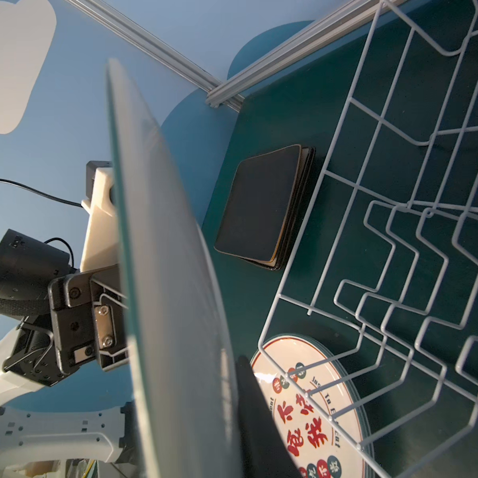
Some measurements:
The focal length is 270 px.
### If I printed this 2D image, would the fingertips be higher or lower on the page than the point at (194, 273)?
In the 2D image, the fingertips appear lower than the point at (194, 273).

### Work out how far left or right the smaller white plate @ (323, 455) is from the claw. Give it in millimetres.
That's 136 millimetres to the right.

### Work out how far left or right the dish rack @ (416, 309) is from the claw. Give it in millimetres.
That's 212 millimetres to the right.

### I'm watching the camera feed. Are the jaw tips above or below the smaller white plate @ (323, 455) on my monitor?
In the shot, the jaw tips are above the smaller white plate @ (323, 455).

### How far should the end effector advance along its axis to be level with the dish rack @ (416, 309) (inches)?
6 inches more.

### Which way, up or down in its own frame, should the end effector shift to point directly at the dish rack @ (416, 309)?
It's down.

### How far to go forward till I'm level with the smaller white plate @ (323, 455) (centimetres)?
10 centimetres more.

